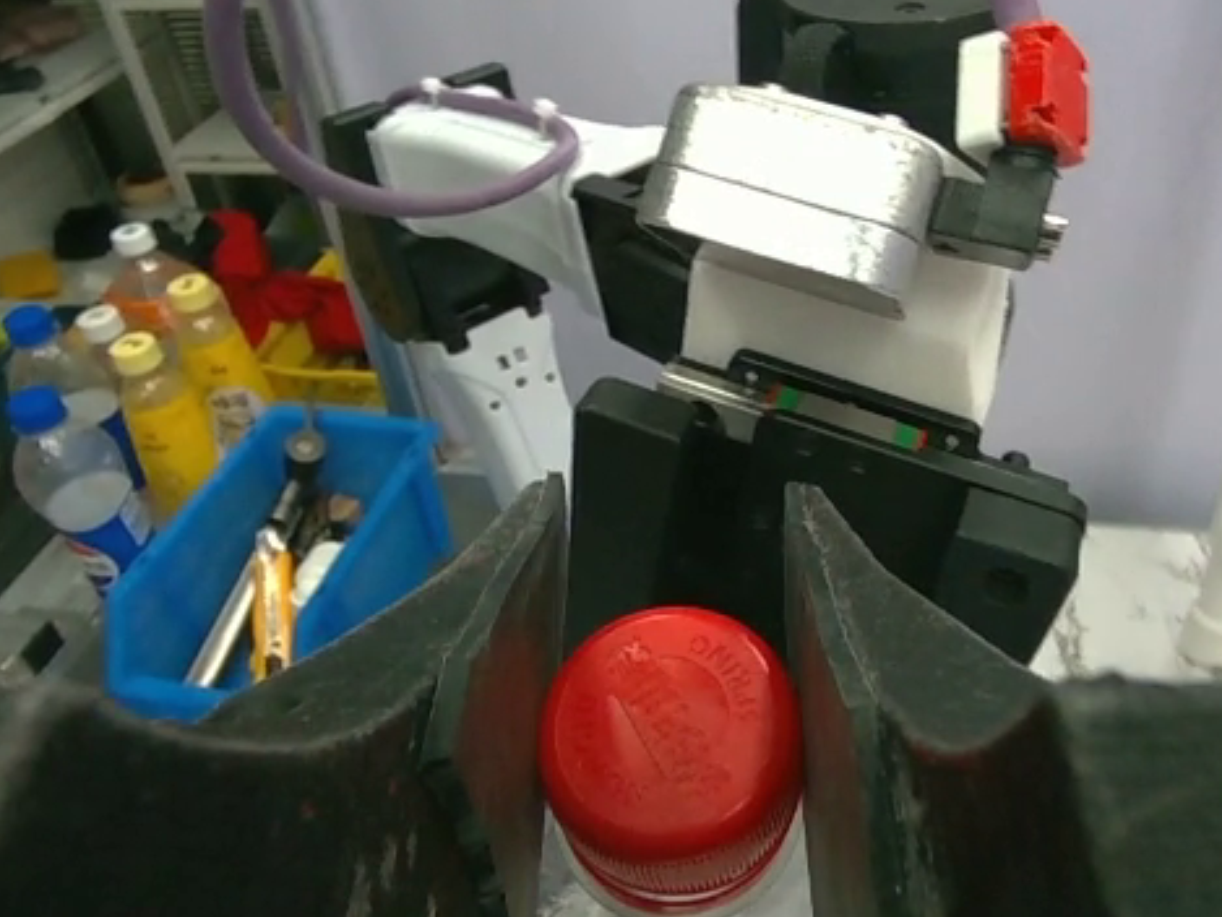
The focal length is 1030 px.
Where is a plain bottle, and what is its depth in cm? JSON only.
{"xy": [165, 415], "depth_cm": 74.4}
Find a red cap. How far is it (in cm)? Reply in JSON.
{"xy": [670, 735], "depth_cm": 10.6}
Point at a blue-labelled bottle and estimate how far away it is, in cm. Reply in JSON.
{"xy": [74, 480], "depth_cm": 68.4}
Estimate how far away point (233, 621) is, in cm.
75.6
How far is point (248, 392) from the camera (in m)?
0.822
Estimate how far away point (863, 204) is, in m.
0.146
